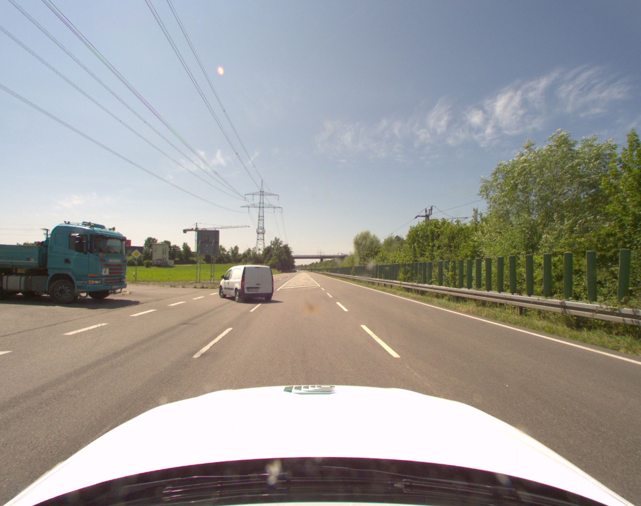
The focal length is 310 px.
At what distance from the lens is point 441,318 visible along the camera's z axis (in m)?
9.81

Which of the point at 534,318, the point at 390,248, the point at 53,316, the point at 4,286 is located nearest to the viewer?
the point at 534,318

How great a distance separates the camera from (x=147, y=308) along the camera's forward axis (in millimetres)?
12175

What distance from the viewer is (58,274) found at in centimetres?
1299

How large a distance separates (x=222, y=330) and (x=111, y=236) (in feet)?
31.1

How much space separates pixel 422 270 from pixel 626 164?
9778 mm

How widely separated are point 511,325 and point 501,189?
809cm

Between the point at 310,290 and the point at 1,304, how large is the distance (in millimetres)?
16230

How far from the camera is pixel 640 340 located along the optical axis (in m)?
6.53

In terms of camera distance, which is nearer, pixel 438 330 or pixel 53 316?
pixel 438 330

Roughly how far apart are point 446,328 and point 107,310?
464 inches

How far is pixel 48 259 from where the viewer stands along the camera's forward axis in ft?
41.6

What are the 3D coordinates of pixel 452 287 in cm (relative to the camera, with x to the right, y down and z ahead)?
(582, 153, 1423)

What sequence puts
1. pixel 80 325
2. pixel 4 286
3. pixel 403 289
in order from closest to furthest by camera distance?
pixel 80 325 < pixel 4 286 < pixel 403 289

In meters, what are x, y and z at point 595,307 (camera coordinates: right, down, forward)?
(5.47, 1.10, 6.52)

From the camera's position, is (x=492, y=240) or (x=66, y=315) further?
(x=492, y=240)

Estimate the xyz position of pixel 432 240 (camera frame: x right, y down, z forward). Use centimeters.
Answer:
(803, -84, 2329)

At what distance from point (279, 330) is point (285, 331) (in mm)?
147

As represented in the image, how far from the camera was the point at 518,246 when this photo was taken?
13437 mm

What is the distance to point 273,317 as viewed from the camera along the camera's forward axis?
10062mm

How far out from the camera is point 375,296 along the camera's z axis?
1763 cm

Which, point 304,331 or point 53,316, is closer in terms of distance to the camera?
point 304,331

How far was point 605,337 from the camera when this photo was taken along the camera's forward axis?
669 centimetres
